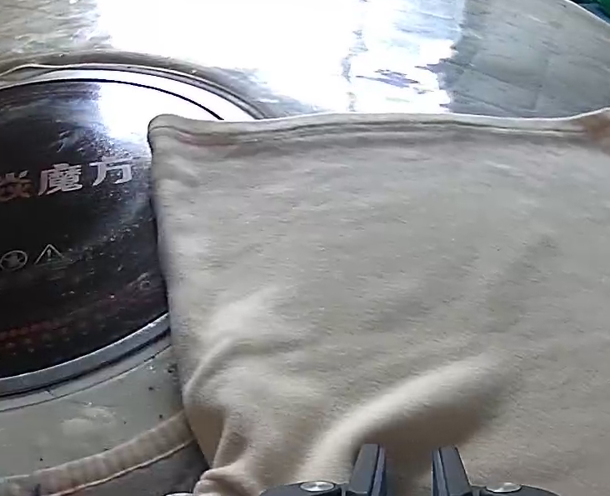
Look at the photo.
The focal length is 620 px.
- Measure the point at <417, 469> to the point at <416, 170>, straight line. (in centimeters) Answer in a sentence.
- It comes to 16.7 cm.
- Measure the point at <390, 0> to the point at <68, 162>, straight line. (in centimeters) Answer in a sentence.
- It comes to 37.1 cm.
- Measure the point at <29, 352> to the point at <82, 98>, straight line. (in centimeters) Answer in a sentence.
- It comes to 19.1 cm.
- Report the depth value at the point at <427, 338>. (in centimeters) Tell me briefly.
- Looks like 21.1 cm.
- what depth is the point at <417, 469> at
(in centimeters) Tell me briefly.
- Estimated at 16.6 cm.
